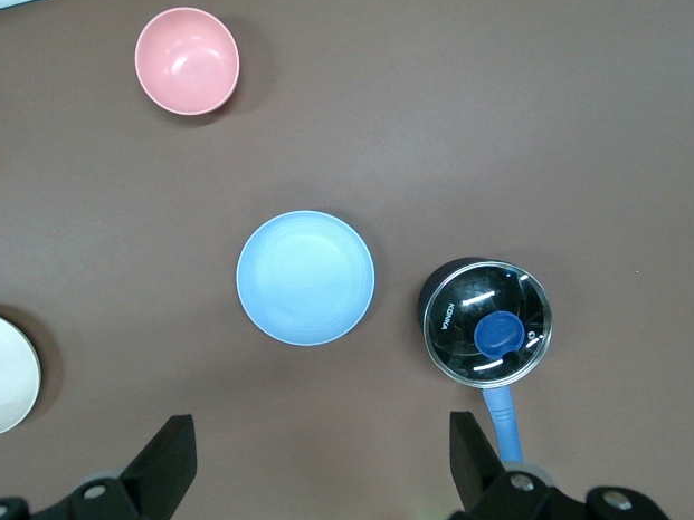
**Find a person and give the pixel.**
No person in view, so I can't say.

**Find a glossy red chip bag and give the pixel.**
I don't see the glossy red chip bag anywhere in the frame.

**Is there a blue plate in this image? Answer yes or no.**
yes

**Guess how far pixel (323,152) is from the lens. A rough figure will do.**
Approximately 625 mm.

